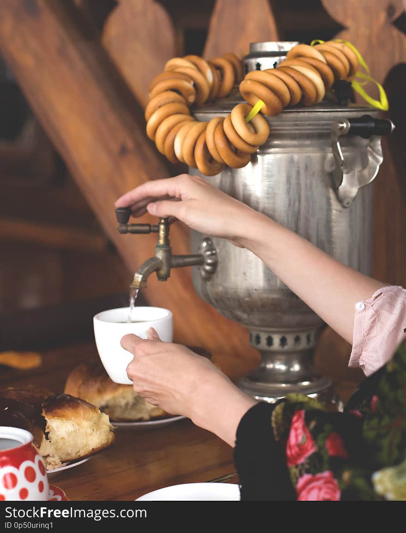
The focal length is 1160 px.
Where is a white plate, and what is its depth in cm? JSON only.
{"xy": [194, 492], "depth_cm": 133.4}
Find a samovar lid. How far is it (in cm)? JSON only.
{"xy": [296, 111], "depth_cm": 156.9}
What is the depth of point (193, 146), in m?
1.590
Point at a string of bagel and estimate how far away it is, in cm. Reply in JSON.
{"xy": [242, 118], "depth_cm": 152.8}
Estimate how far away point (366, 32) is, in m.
1.809
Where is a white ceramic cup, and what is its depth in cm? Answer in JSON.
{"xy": [120, 328], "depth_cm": 152.5}
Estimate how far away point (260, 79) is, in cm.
154.4
